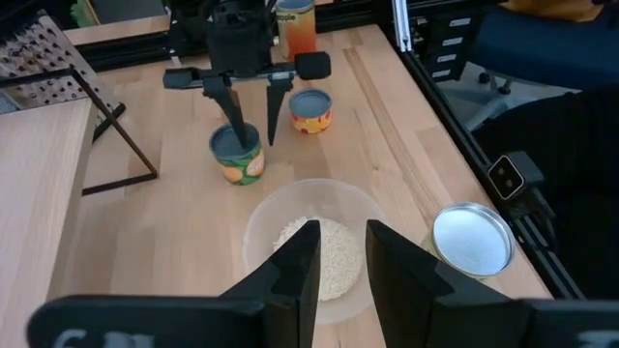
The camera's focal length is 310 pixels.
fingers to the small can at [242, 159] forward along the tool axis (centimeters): 27.3
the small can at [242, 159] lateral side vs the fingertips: left
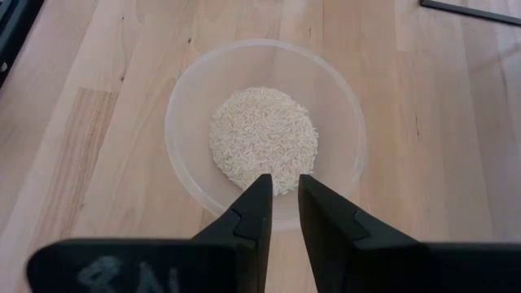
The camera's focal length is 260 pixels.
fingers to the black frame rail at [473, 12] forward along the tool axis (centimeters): 29.2
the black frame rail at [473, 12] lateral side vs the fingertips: right
